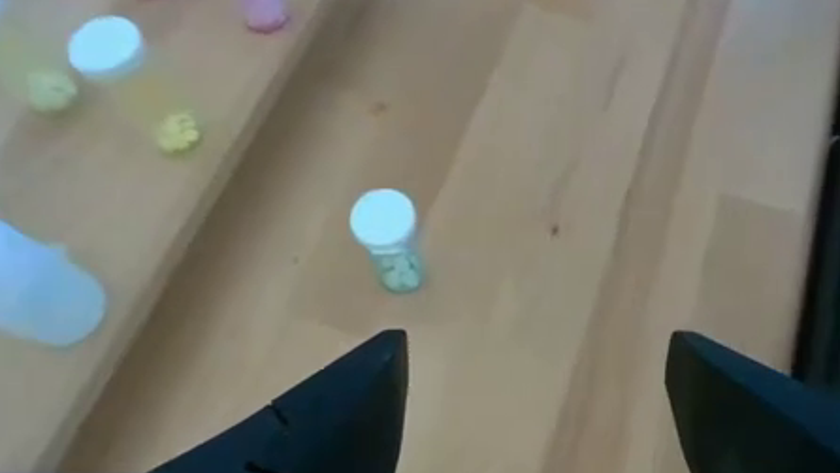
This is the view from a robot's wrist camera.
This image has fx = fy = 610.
(1) If this photo were flipped top-to-bottom, which side of the white-capped bottle at (381, 217) would the white cap at (108, 40) be on: right or left? Format: JSON
Solution: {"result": "left"}
(2) Does the white cap at (108, 40) sit sideways between the white-capped bottle at (381, 217) and the image's left edge? Format: JSON
Solution: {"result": "yes"}
